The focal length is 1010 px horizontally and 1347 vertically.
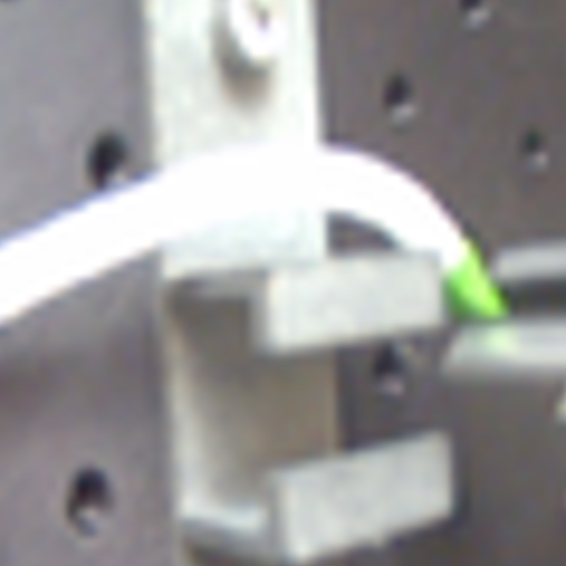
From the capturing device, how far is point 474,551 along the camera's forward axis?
179 millimetres

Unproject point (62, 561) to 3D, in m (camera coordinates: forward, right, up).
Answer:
(0.132, -0.030, -0.028)

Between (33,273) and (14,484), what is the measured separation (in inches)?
0.92

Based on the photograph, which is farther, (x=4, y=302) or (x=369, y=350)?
(x=369, y=350)

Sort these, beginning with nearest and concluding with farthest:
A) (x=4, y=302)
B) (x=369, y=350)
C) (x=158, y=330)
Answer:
(x=4, y=302) → (x=158, y=330) → (x=369, y=350)

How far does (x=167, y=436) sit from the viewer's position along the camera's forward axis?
0.467 feet

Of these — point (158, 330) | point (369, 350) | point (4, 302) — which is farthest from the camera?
point (369, 350)

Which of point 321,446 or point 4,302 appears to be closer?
point 4,302

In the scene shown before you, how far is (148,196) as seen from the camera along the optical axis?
0.127 metres

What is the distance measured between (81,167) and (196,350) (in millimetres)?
25

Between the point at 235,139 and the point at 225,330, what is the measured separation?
2.1 cm

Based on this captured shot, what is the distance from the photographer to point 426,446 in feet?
0.448

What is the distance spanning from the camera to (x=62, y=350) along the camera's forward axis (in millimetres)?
134

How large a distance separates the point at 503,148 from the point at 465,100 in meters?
0.012

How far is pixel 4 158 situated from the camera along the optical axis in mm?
130

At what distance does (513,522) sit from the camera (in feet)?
0.607

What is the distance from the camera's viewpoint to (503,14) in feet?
0.616

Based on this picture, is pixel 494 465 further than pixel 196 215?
Yes

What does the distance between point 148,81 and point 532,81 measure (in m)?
0.085

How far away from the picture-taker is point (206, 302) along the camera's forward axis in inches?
5.64

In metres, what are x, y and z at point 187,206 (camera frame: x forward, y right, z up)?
(0.129, -0.012, 0.007)

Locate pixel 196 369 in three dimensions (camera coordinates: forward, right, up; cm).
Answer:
(14.3, -1.2, -0.9)

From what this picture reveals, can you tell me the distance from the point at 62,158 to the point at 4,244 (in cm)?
1.2
